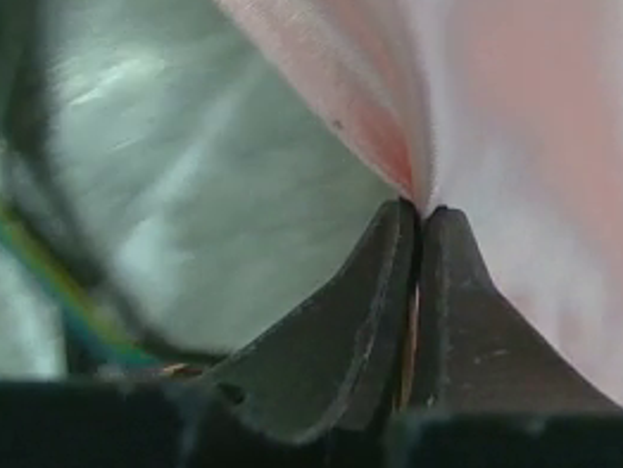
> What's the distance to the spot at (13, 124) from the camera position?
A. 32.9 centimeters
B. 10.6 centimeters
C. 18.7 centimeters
C
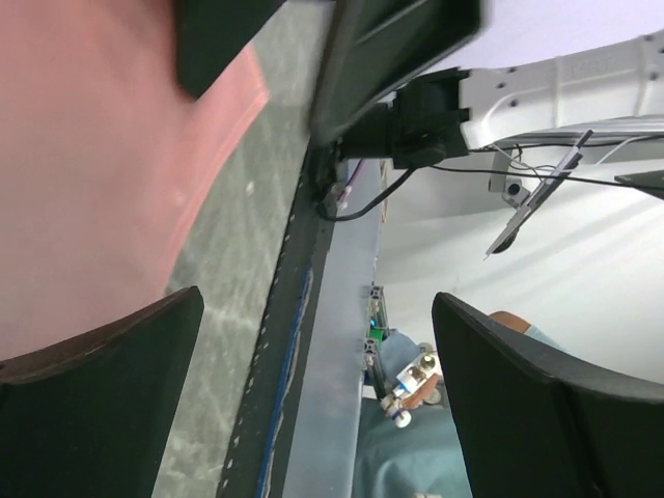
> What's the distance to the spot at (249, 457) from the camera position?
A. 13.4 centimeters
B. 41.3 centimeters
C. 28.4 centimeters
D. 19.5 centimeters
C
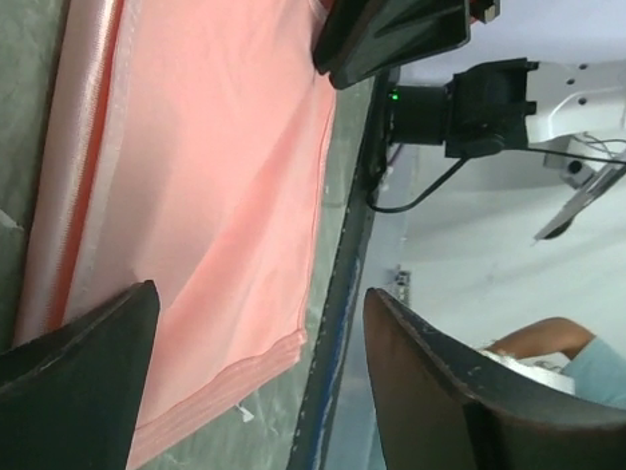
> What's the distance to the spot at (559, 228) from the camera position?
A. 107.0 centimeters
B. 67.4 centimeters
A
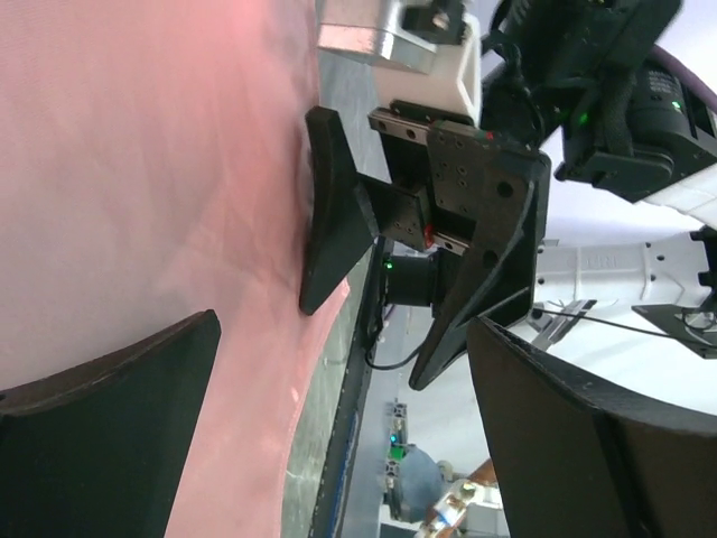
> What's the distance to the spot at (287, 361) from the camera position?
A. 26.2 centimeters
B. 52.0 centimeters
A
